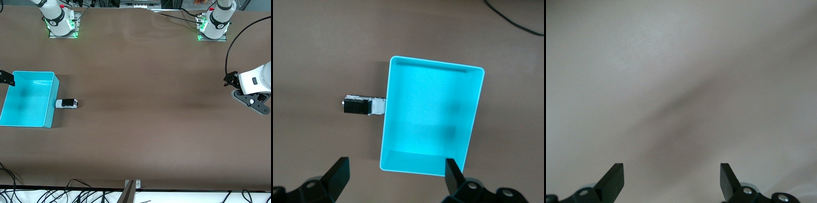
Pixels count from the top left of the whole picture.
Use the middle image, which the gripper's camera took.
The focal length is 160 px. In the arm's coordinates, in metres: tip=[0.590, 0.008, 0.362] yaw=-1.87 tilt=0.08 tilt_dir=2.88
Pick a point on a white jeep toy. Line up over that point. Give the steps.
White jeep toy: at (364, 106)
Spot straight below the gripper: (404, 99)
Error right in the picture ≈ -0.113 m
Error up in the picture ≈ -0.011 m
Picture right, in the arm's axes = (cos(yaw), sin(yaw)) = (cos(-1.87), sin(-1.87)) = (-0.295, -0.956)
Picture up, in the arm's axes = (-sin(yaw), cos(yaw)) = (0.956, -0.295)
Move = error right × picture right + error up × picture up = -0.113 × (-0.295, -0.956) + (-0.011) × (0.956, -0.295) = (0.023, 0.111) m
New position = tip + move = (0.590, 0.008) + (0.023, 0.111) = (0.613, 0.119) m
Distance to move = √(0.023² + 0.111²) = 0.113 m
Lined up before the move (within 0.02 m)? 0.113 ≥ 0.02, so no
